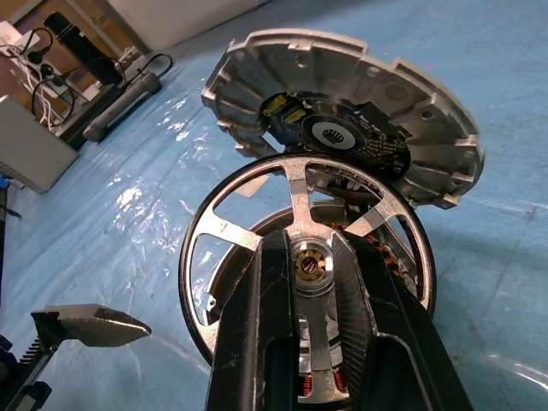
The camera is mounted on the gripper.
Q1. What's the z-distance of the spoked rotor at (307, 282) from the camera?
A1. Roughly 9.9 cm.

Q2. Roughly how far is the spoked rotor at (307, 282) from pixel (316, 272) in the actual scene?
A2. Roughly 0.4 cm.

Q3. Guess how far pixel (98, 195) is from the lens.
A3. Roughly 49.0 cm.

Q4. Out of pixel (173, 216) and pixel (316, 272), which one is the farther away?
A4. Pixel (173, 216).

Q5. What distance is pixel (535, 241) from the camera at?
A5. Roughly 13.1 cm.

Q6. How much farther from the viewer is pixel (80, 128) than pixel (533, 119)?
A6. Roughly 59.3 cm.

